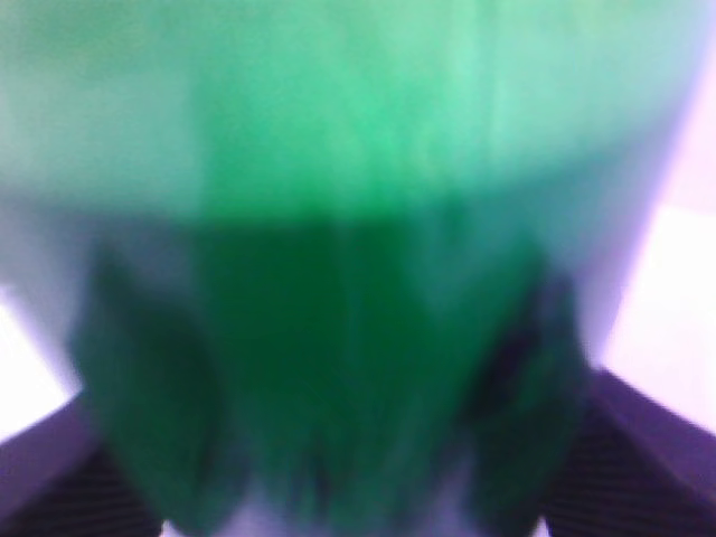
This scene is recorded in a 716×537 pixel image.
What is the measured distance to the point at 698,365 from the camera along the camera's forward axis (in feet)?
0.461

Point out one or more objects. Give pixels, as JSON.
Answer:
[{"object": "bottle", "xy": [335, 224]}]

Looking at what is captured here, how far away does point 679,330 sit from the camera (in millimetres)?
150

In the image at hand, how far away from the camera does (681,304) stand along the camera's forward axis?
0.514ft

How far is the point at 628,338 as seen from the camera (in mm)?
149
